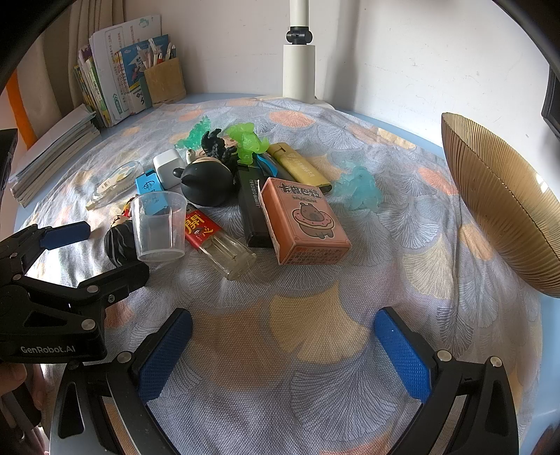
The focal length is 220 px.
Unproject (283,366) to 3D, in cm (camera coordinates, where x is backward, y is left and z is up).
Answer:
(-9.8, 0.0, -6.3)

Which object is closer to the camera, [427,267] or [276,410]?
[276,410]

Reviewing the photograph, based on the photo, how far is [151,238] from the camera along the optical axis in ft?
0.327

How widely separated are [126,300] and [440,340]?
0.673ft

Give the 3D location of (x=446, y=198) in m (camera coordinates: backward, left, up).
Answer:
(-0.176, -0.172, 0.048)

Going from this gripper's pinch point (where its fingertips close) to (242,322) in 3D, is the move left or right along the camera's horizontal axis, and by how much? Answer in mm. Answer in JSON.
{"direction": "left", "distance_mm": 23}

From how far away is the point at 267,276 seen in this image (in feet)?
0.420

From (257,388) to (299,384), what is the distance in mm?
22

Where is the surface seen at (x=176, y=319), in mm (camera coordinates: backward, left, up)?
(-91, 52, -37)

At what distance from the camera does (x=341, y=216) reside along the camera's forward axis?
15.9 centimetres

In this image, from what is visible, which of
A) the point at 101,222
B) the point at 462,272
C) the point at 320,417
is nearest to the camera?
the point at 320,417

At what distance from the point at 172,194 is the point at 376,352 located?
0.483ft

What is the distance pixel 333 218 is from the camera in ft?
0.438

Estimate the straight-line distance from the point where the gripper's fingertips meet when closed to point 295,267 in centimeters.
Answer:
2.3

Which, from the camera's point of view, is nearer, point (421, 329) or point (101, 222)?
point (421, 329)

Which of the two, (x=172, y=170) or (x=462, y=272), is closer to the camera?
(x=462, y=272)

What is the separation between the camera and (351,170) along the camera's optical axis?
193 millimetres

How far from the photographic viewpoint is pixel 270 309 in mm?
116

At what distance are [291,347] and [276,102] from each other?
310 mm

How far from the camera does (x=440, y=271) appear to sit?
0.413ft

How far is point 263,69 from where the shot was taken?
34.0cm

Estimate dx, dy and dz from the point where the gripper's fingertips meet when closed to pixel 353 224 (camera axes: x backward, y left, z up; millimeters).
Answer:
(-26, -51, 51)

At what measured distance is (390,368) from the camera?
0.303 ft

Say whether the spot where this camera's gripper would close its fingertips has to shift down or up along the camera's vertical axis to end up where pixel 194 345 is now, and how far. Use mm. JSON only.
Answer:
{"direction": "down", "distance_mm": 20}

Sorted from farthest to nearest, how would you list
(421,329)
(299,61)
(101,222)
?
(299,61) > (101,222) > (421,329)

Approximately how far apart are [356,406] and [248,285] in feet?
0.302

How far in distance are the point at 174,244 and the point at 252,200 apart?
62 millimetres
